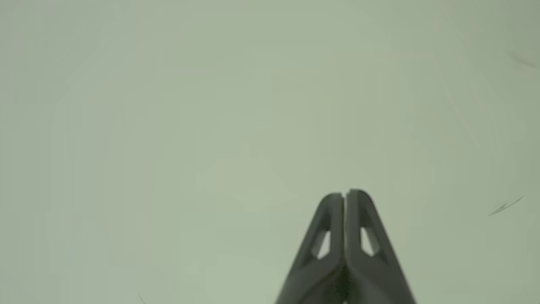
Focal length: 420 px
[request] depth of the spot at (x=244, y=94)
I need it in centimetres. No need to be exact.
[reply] 53 cm
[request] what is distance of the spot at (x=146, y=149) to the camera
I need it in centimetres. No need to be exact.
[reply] 57 cm
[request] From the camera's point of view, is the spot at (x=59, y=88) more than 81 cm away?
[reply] nope
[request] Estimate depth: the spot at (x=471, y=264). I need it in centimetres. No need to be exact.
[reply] 69 cm
